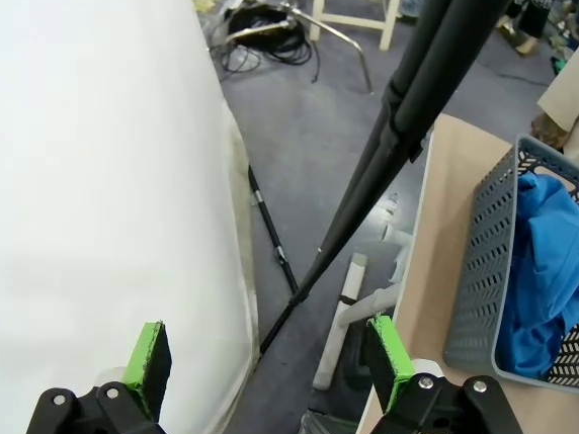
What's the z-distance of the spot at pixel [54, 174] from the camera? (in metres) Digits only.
0.281
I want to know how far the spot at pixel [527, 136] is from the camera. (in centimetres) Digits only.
39.8
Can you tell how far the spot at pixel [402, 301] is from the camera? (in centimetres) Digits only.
44.3
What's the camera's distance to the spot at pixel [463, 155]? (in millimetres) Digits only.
528
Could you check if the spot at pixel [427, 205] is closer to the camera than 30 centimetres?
nope
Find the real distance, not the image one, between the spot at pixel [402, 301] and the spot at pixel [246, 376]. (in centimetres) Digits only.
89.3
